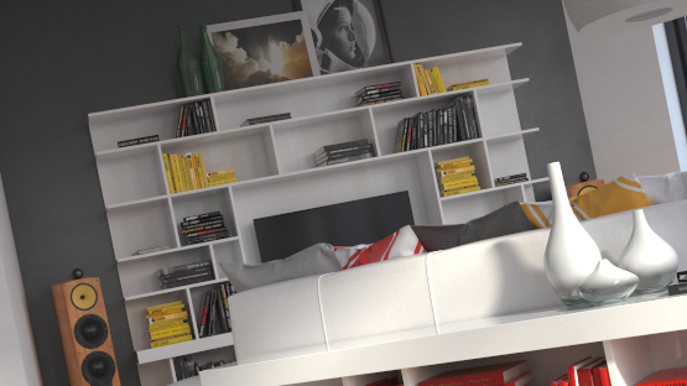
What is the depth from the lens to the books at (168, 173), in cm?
724.5
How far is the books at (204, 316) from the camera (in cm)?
728.5
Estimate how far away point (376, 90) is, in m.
7.526
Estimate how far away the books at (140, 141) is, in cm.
720.9
